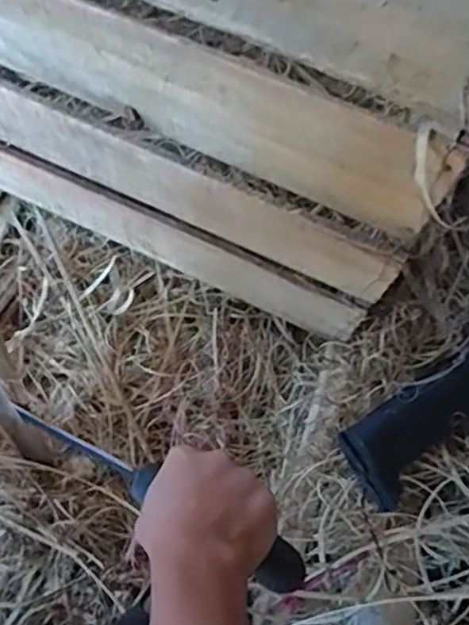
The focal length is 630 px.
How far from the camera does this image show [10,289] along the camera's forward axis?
714 millimetres

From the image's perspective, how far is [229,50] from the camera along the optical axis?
366 mm

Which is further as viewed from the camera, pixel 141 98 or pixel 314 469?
pixel 314 469

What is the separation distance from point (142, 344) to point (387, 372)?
261 millimetres

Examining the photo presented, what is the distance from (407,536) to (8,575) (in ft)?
1.25

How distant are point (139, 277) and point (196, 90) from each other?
35.0 cm

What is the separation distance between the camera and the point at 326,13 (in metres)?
0.36

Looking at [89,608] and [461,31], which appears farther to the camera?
[89,608]

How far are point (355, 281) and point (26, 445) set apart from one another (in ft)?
1.26

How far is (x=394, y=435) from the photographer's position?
57.5cm

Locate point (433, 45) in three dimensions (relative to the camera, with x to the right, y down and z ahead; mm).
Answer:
(102, -137, 358)

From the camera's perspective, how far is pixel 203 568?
35.6 cm

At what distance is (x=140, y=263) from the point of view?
2.410ft

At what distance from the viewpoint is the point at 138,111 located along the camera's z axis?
0.44 meters

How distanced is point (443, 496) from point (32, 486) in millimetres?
397

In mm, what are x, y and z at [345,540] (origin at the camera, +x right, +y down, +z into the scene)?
(102, 213, 581)

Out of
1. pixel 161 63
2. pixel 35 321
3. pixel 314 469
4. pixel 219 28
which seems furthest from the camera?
pixel 35 321

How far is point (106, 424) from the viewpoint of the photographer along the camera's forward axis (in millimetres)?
663

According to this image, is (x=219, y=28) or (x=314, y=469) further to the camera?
(x=314, y=469)

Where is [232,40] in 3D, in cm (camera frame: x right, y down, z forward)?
(-0.3, -14.5, 36.2)

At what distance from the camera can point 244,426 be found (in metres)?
0.68

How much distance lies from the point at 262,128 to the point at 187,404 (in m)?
0.35

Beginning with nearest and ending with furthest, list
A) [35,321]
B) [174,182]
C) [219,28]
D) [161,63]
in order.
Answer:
[219,28] → [161,63] → [174,182] → [35,321]
